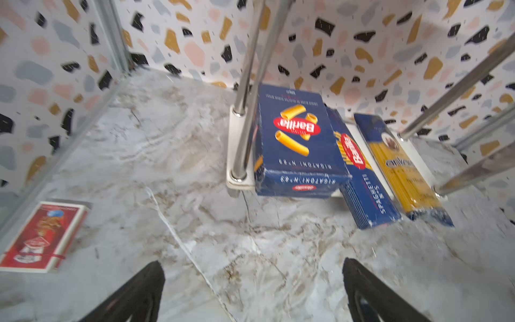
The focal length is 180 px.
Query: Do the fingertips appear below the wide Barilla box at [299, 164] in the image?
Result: Yes.
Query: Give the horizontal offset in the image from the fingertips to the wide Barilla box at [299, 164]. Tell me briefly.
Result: 2.7in to the right, roughly.
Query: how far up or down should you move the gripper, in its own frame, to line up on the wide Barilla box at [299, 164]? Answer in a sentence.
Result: The gripper should go 1.3in down.
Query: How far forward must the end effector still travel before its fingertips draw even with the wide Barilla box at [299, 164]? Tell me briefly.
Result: Something like 7.1in.
